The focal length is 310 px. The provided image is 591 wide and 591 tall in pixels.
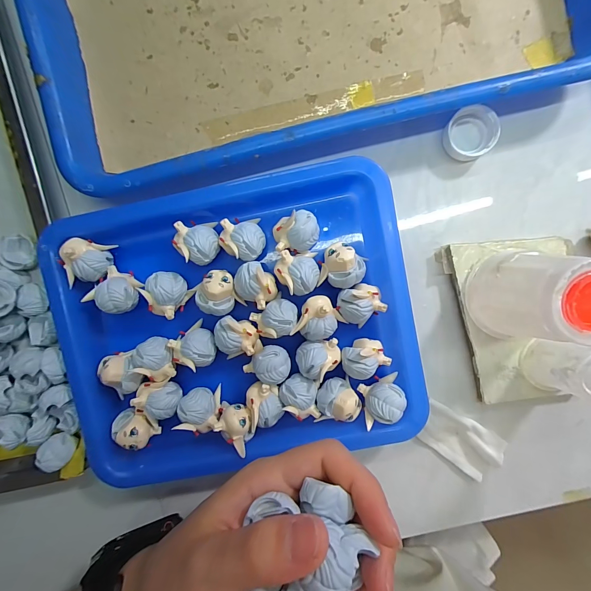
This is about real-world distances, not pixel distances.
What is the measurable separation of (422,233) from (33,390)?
0.890 feet

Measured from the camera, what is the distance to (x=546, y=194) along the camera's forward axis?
0.205 m

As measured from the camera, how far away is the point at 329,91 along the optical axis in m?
0.203

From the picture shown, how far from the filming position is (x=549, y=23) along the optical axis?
0.192m

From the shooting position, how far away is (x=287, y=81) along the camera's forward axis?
7.98 inches

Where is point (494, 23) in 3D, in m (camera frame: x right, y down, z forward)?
(0.124, -0.170, 0.196)

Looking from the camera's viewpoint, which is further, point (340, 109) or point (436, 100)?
point (340, 109)

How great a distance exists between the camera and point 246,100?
0.206 meters

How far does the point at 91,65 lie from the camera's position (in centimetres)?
20.5

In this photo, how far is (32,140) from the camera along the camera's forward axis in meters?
0.201

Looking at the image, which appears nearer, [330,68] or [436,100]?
[436,100]

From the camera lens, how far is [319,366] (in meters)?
0.192

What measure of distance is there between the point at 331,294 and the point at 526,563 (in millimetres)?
1436

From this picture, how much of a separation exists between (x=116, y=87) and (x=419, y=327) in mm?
257

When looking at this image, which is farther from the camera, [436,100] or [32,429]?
[32,429]

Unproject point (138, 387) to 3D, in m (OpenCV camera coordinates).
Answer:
(-0.102, 0.060, 0.204)

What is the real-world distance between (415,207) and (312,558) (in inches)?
7.62

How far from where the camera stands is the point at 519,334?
0.199 meters

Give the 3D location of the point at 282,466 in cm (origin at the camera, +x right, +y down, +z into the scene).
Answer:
(-0.6, 7.8, 14.2)

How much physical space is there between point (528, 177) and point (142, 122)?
0.257 meters

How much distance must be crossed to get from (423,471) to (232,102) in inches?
11.13
